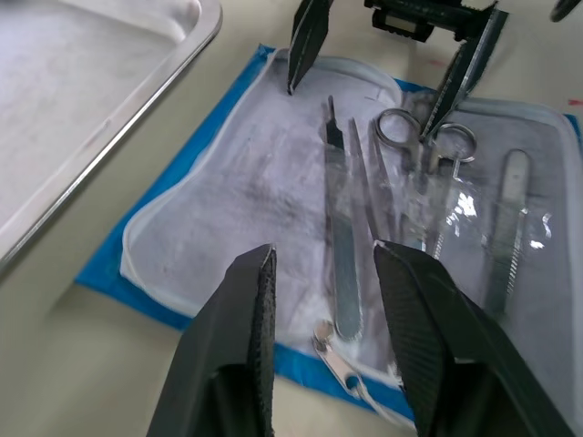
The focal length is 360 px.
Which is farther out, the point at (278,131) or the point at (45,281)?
The point at (278,131)
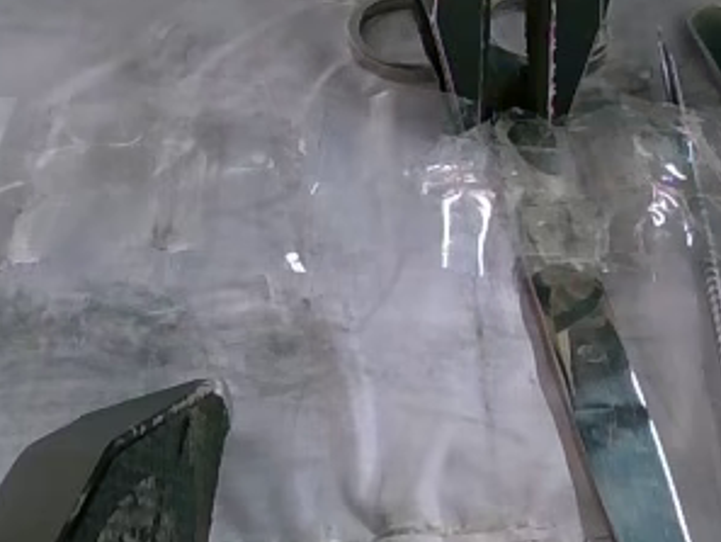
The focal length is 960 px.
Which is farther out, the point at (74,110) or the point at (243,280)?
The point at (74,110)
